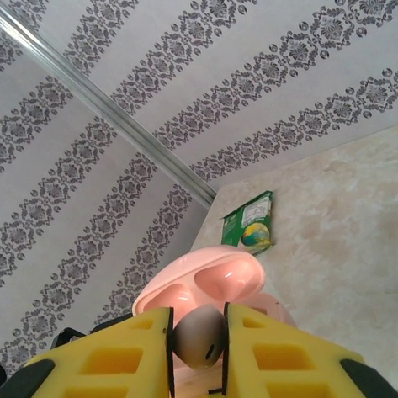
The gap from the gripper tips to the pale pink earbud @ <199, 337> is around 0.8 centimeters.
